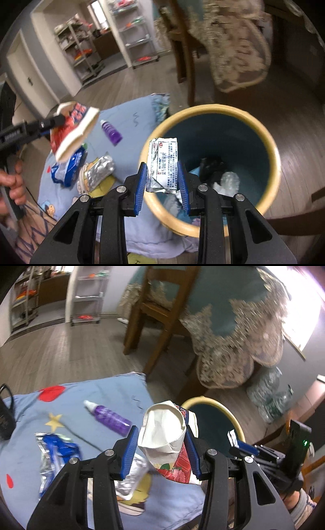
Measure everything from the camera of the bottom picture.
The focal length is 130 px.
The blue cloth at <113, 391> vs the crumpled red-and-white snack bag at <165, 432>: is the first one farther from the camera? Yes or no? yes
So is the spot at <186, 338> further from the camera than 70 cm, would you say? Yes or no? yes
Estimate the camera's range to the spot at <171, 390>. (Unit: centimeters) 76.9 cm
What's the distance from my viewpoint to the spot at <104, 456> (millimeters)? 70 mm
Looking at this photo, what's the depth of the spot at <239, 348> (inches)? 11.1 in
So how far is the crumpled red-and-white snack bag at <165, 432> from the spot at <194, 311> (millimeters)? 463 mm
